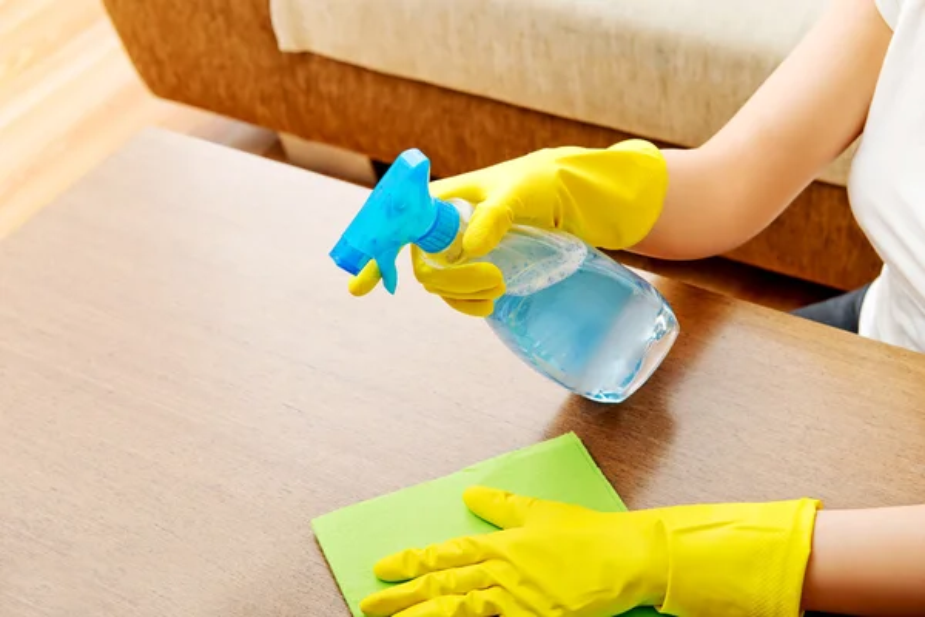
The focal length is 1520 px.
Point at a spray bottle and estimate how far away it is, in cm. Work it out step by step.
Pixel: (540, 286)
Edge pixels: (367, 199), (660, 360)
Size in the image = sqrt((660 - 367)^2 + (360 - 199)^2) = 334 px
Real size: about 24.0 cm
Distance from the camera = focal length * real size / size in the image = 1520 * 24.0 / 334 = 109.2 cm
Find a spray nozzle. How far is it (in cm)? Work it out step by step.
Pixel: (396, 221)
Edge pixels: (350, 272), (429, 161)
Size in the image = sqrt((429 - 350)^2 + (272 - 161)^2) = 136 px
Real size: about 8.8 cm
Distance from the camera = focal length * real size / size in the image = 1520 * 8.8 / 136 = 98.4 cm
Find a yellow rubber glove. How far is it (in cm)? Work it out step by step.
Pixel: (541, 201)
Edge pixels: (350, 290), (662, 161)
Size in the image = sqrt((662 - 350)^2 + (290 - 161)^2) = 338 px
Real size: about 24.9 cm
Distance from the camera = focal length * real size / size in the image = 1520 * 24.9 / 338 = 112.0 cm
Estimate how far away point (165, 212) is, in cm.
135.6
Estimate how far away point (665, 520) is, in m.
1.040
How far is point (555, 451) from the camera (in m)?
1.107
